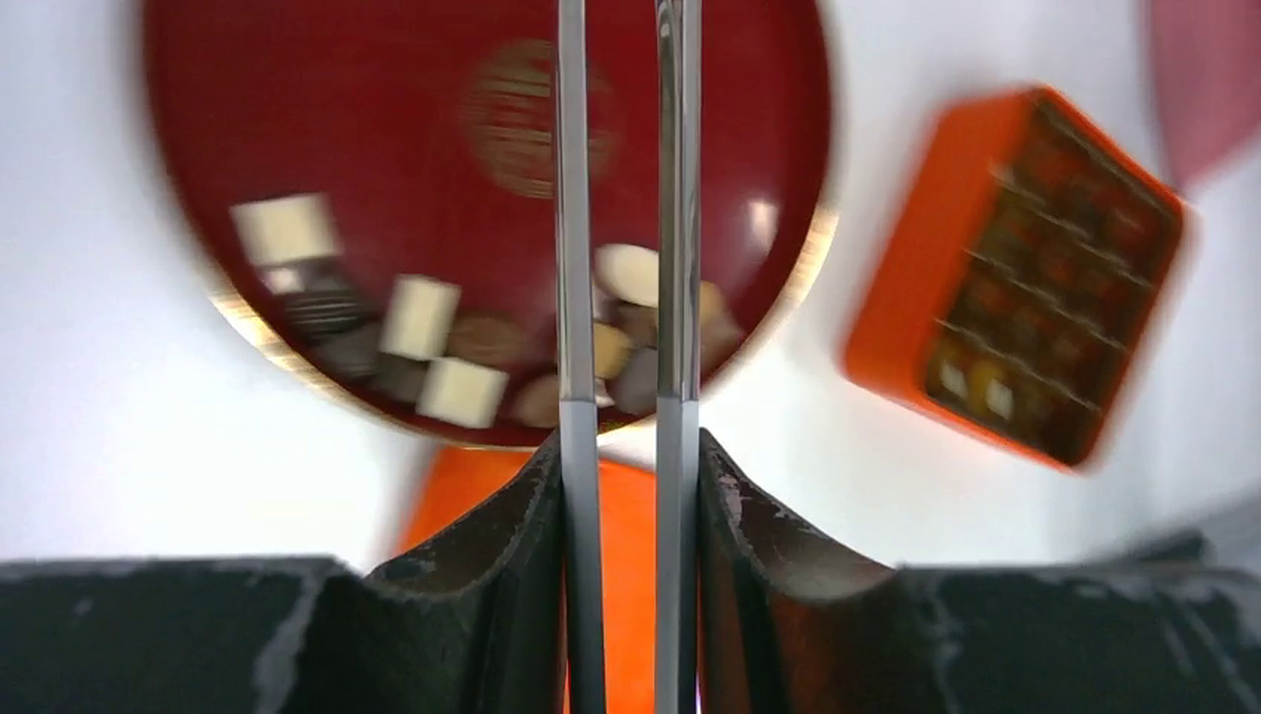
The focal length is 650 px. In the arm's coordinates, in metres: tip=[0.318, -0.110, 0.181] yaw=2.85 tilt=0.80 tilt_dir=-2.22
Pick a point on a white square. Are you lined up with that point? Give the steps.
White square: at (461, 394)
Going straight down, the gripper lands at: (519, 352)
Gap right in the image ≈ -0.027 m
Gap up in the image ≈ -0.018 m
Image right, in the arm's axes = (cos(yaw), sin(yaw)) = (cos(2.85), sin(2.85)) = (-0.958, 0.287)
Image up, in the arm's axes = (-sin(yaw), cos(yaw)) = (-0.287, -0.958)
Move = gap right · image right + gap up · image up = -0.027 · (-0.958, 0.287) + (-0.018) · (-0.287, -0.958) = (0.031, 0.009) m
New position = tip + move = (0.318, -0.110) + (0.031, 0.009) = (0.349, -0.101) m
Distance to move = √(0.031² + 0.009²) = 0.032 m
Lined up (within 0.02 m)? 0.032 ≥ 0.02, so no
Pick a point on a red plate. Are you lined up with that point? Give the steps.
Red plate: at (365, 103)
Going straight down, the gripper lands at: (519, 352)
Gap right in the image ≈ -0.059 m
Gap up in the image ≈ 0.107 m
Image right, in the arm's axes = (cos(yaw), sin(yaw)) = (cos(2.85), sin(2.85)) = (-0.958, 0.287)
Image up, in the arm's axes = (-sin(yaw), cos(yaw)) = (-0.287, -0.958)
Move = gap right · image right + gap up · image up = -0.059 · (-0.958, 0.287) + 0.107 · (-0.287, -0.958) = (0.026, -0.119) m
New position = tip + move = (0.318, -0.110) + (0.026, -0.119) = (0.344, -0.229) m
Distance to move = √(0.026² + (-0.119)²) = 0.122 m
Lined up (within 0.02 m)? 0.122 ≥ 0.02, so no
